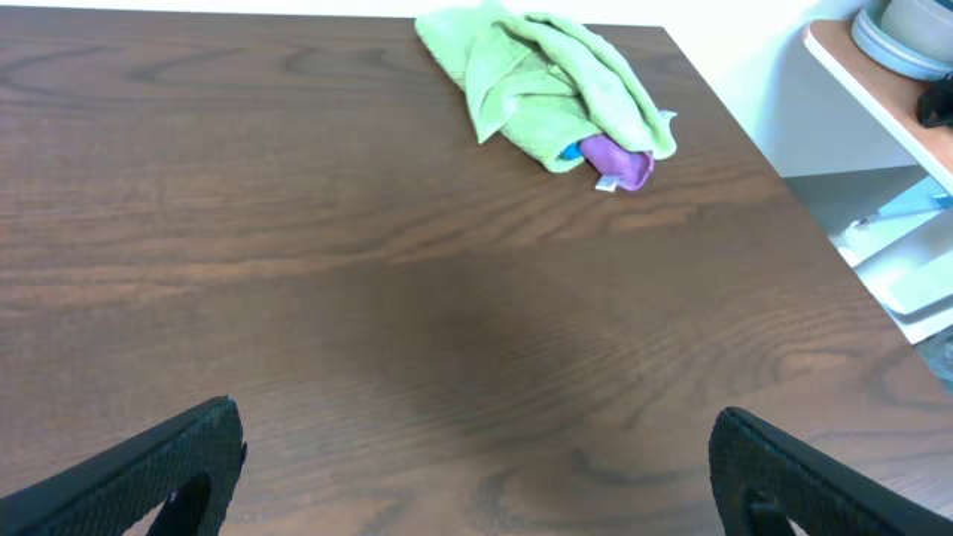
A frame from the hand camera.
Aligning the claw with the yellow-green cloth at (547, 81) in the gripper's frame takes 71 mm to the right and 39 mm up.
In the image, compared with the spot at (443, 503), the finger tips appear higher.
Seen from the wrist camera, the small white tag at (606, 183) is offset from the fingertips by 133 mm to the right.
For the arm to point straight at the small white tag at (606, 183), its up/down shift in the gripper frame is 57 mm down.
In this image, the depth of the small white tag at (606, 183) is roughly 490 mm.
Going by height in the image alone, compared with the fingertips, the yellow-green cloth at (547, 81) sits higher.
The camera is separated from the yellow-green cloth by 479 mm.
